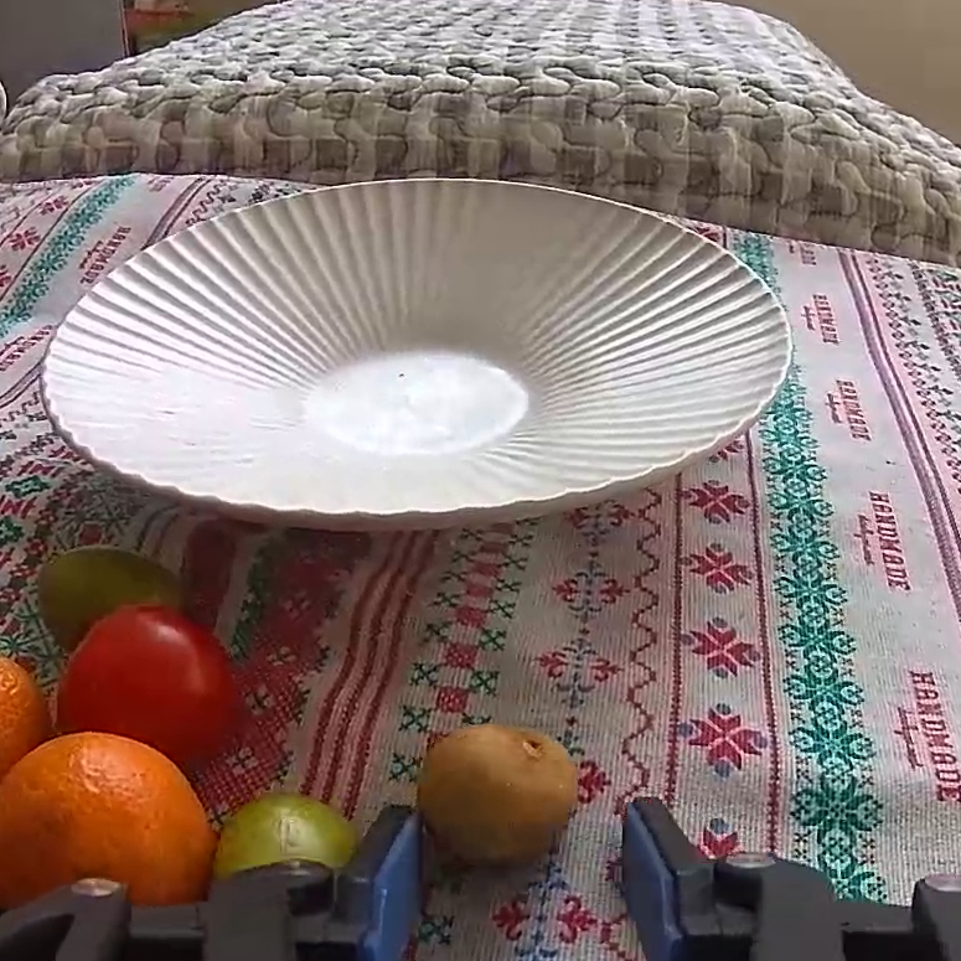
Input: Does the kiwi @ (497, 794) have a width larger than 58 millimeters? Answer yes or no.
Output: No
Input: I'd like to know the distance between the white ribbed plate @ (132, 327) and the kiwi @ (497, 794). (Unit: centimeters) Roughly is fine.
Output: 19 centimeters
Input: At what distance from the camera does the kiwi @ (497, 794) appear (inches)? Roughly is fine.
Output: 6 inches
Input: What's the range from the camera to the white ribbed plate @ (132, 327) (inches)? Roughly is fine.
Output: 10 inches
